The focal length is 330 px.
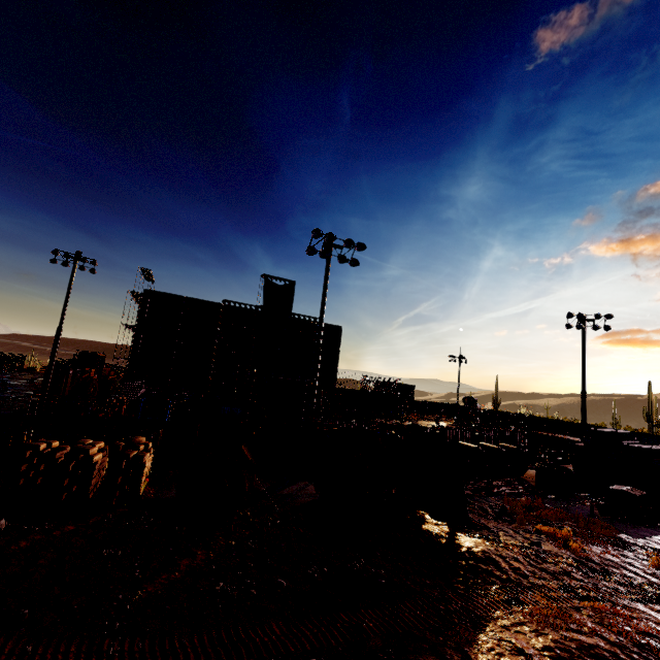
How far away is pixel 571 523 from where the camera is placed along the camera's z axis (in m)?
13.0

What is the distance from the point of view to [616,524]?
13.3 m

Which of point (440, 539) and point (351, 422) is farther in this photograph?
point (351, 422)

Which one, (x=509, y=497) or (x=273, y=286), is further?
(x=273, y=286)

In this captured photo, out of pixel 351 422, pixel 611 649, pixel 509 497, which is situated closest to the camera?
pixel 611 649

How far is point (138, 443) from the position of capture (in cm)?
1194

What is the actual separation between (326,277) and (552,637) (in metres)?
13.8

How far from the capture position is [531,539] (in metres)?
10.9

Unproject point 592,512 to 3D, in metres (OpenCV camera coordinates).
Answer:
(11.07, 7.67, 13.91)

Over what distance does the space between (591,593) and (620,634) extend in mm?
1572

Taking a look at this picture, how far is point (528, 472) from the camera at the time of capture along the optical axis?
21188 mm

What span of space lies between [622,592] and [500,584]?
3228 mm

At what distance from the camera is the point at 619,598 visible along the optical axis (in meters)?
8.03

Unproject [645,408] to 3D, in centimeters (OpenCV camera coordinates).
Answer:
(4806, 1204, 5034)

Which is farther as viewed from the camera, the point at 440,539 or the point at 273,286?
the point at 273,286

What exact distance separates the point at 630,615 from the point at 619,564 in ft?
10.3

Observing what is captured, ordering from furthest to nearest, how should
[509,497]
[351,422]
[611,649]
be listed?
[351,422] → [509,497] → [611,649]

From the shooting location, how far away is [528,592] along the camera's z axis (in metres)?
7.79

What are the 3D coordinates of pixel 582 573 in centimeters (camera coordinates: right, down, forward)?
(687, 665, 899)

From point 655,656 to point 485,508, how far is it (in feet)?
23.0

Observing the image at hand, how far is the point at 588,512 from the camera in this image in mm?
14531

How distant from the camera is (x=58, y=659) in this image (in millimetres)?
4734

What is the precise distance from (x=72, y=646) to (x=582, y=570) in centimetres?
1167
